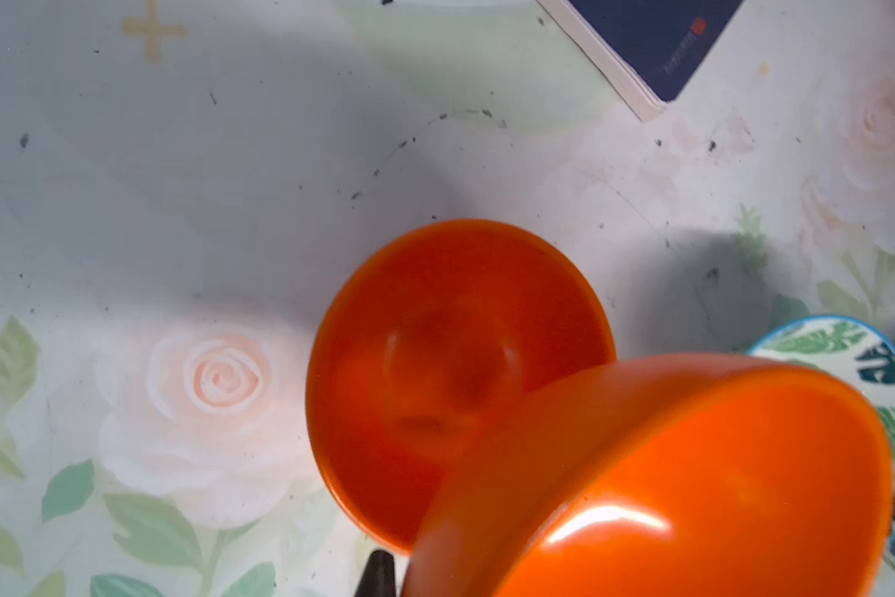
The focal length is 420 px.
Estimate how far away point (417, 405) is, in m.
0.18
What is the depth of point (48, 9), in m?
0.15
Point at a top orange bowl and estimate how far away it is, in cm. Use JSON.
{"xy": [469, 314], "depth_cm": 18.0}
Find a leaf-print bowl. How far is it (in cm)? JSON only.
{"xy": [835, 345], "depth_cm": 18.9}
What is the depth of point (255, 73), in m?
0.17
